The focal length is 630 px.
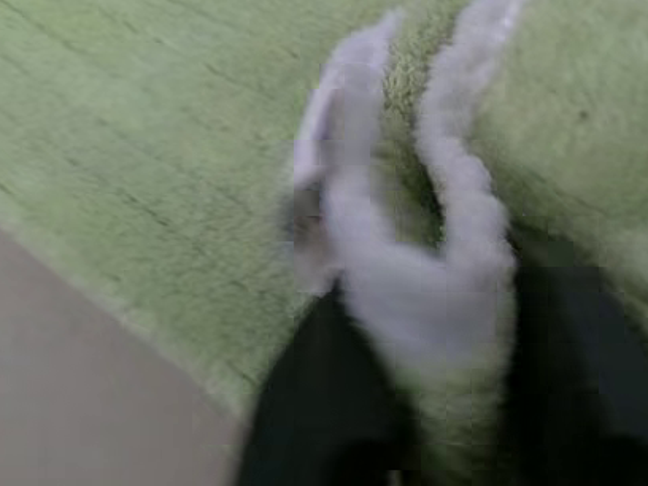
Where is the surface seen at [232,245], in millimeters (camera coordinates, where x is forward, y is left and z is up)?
(107, 15, 0)

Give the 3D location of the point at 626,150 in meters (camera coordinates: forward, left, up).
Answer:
(0.079, -0.040, 0.012)

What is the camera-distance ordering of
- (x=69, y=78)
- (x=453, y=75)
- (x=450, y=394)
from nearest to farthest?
1. (x=450, y=394)
2. (x=453, y=75)
3. (x=69, y=78)

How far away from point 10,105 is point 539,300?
126 mm

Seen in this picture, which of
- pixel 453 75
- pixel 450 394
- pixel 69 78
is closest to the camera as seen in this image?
pixel 450 394

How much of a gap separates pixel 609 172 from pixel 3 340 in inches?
4.66

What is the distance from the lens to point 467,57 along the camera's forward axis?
0.293ft

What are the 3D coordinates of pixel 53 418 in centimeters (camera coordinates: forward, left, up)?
(12.3, 5.0, -3.3)

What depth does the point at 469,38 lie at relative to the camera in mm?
90

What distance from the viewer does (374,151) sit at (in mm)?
89

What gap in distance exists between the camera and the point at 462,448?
0.211 feet

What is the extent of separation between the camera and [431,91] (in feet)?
0.29

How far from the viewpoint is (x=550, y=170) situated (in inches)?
3.22

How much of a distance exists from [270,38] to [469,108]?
2.29 inches

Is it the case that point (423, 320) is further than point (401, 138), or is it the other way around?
point (401, 138)

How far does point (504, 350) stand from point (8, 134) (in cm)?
12.1

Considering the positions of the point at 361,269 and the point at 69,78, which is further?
the point at 69,78

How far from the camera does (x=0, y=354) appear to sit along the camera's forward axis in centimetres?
13.2

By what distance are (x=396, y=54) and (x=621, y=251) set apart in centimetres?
4.5

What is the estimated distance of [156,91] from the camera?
13.2 centimetres

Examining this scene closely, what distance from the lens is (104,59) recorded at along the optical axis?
0.469 ft

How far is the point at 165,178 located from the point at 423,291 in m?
0.07

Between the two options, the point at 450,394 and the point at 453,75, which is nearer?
the point at 450,394
